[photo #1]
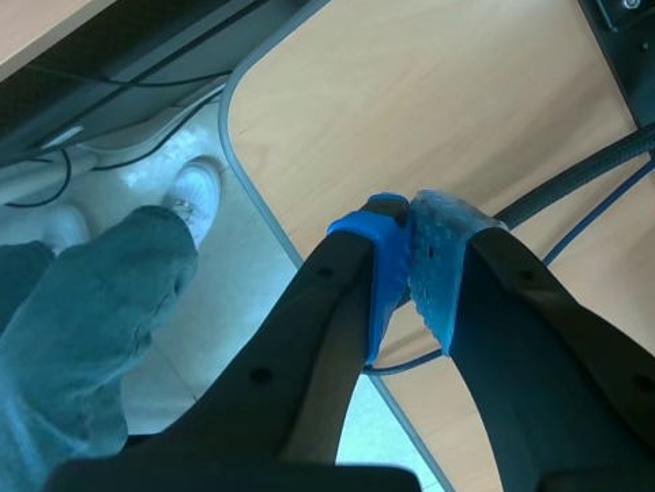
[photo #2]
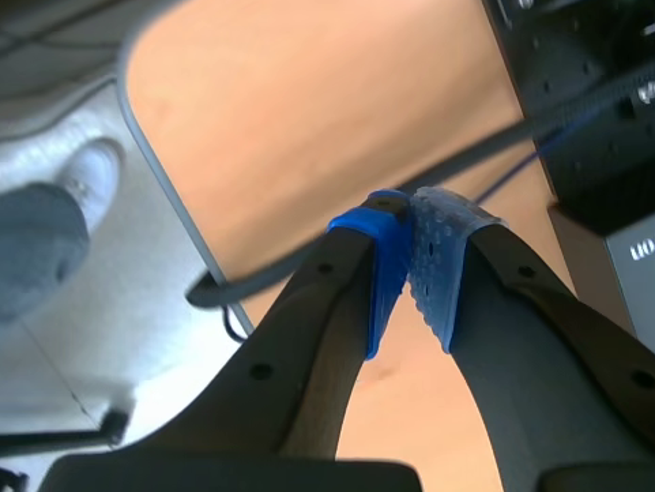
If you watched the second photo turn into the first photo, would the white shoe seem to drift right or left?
Right.

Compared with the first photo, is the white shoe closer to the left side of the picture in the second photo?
Yes.

